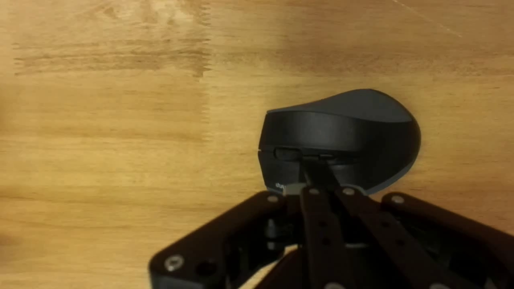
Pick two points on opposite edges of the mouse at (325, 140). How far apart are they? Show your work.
Physical span ≈ 10.1 cm
Edge pixels: (259, 139), (420, 142)
Span in pixels = sqrt((420 - 259)^2 + (142 - 139)^2) = 161 px
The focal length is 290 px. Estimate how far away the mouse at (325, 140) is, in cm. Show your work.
Depth = focal length * physical span / span in pixels = 290 * 10.1 / 161 = 18.2 cm
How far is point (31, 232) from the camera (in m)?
0.228
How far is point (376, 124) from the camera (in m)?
0.173
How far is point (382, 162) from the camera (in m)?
0.175
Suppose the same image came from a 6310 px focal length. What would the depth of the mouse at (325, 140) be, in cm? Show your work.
Depth = focal length * physical span / span in pixels = 6310 * 10.1 / 161 = 395.8 cm
